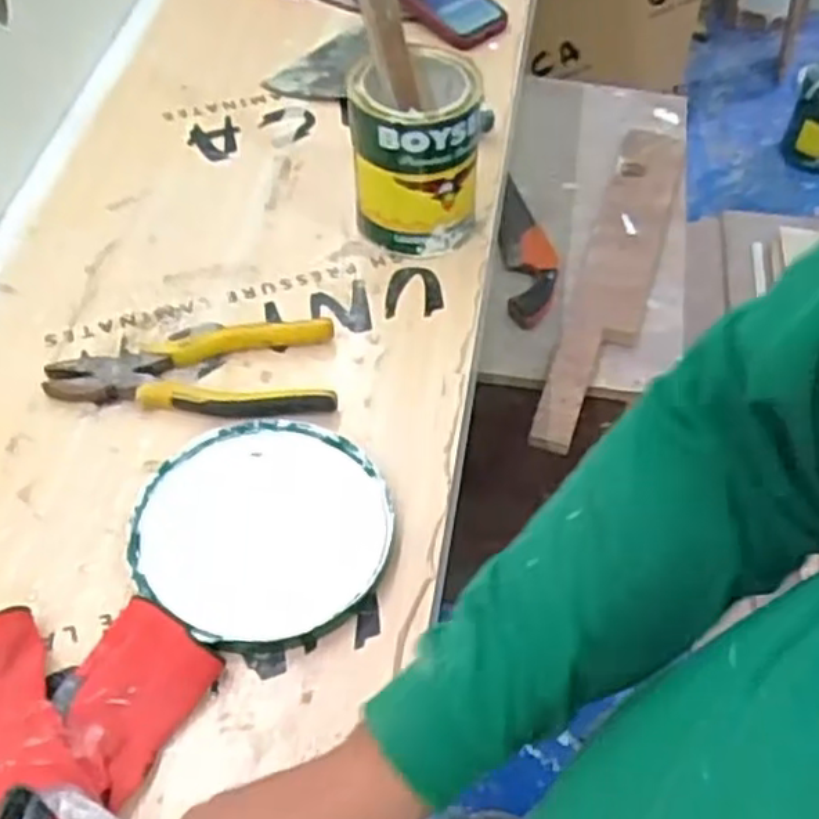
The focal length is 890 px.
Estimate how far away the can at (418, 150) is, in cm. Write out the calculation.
Opposite edges: (421, 46), (421, 255)
Actual size ~ 17.4 cm
Size in the image = 255 - 46 = 209 px
Distance = focal length * actual size / size in the image = 890 * 17.4 / 209 = 74.1 cm
